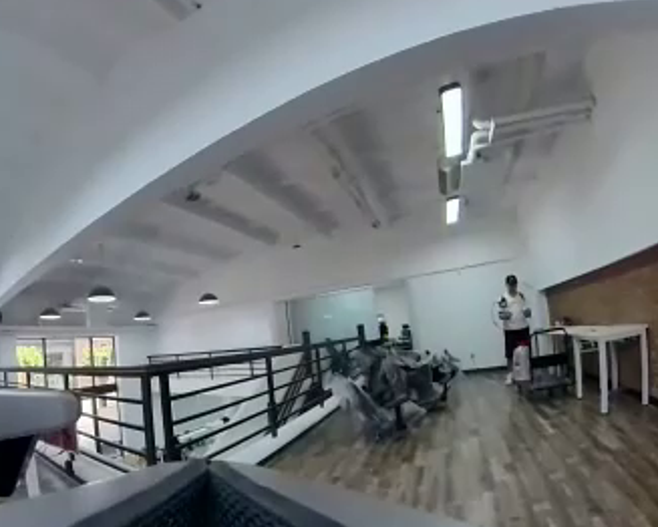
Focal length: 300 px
* **the point at x=375, y=453 camera distance:** 2.5m
* **the point at x=73, y=198 camera distance:** 2.1m
* **the point at x=455, y=125 camera distance:** 3.0m
* **the point at x=296, y=165 camera distance:** 4.4m
